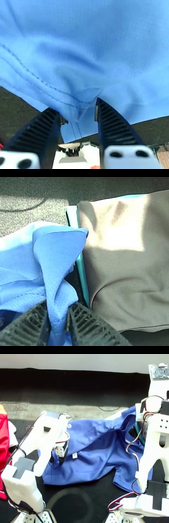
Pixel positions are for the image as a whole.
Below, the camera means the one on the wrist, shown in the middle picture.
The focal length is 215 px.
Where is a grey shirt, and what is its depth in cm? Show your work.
Location: (147, 260)
Edge pixels: (150, 193), (166, 328)
Span in pixels = sqrt((166 - 150)^2 + (328 - 193)^2) = 136 px
Physical span: about 15.1 cm
Distance from the camera = focal length * physical span / span in pixels = 215 * 15.1 / 136 = 23.9 cm
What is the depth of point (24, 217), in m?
0.277
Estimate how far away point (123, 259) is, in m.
0.232
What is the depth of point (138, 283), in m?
0.230
